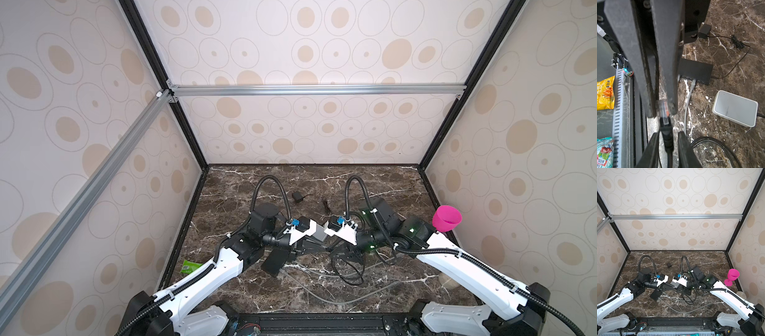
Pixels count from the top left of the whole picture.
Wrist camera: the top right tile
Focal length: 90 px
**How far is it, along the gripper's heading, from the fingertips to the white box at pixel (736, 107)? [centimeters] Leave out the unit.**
14.8

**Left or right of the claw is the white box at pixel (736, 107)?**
right

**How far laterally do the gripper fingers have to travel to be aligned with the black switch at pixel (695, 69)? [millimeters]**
98 right

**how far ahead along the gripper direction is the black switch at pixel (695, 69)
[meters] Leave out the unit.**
0.252

